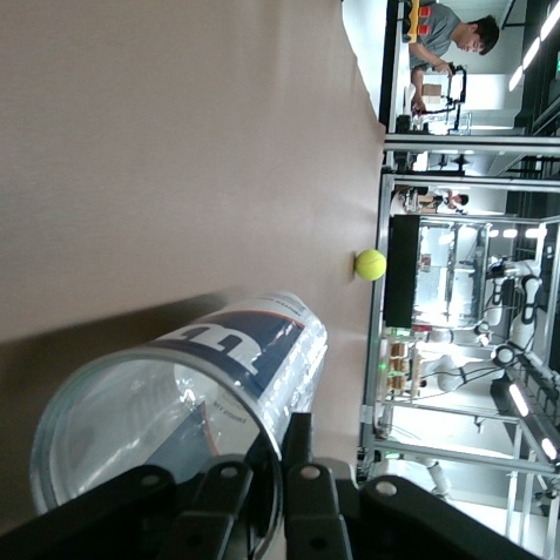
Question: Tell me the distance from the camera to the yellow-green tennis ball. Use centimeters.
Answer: Approx. 97.1 centimetres.

